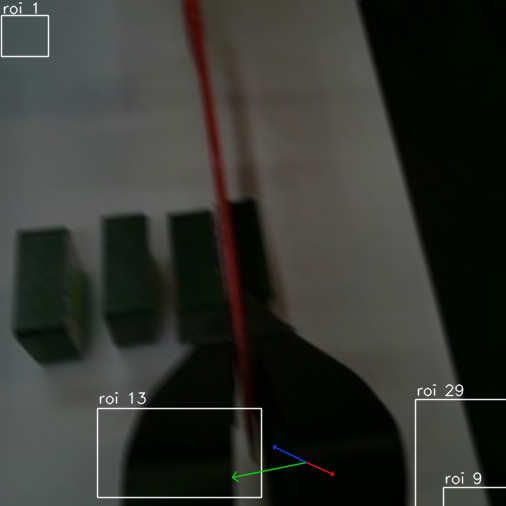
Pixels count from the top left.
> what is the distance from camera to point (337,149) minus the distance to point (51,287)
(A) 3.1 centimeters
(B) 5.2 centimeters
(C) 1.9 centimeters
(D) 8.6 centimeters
D
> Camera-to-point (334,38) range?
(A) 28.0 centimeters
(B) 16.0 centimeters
A
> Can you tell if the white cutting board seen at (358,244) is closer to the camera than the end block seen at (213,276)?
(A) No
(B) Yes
A
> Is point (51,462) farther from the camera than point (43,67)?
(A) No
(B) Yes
A
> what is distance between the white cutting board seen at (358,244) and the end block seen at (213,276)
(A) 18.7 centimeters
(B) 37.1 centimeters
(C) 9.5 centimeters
C
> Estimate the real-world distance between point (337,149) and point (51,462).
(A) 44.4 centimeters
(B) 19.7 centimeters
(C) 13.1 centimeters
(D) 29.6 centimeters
B
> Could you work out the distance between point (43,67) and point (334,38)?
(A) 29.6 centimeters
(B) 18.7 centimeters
B
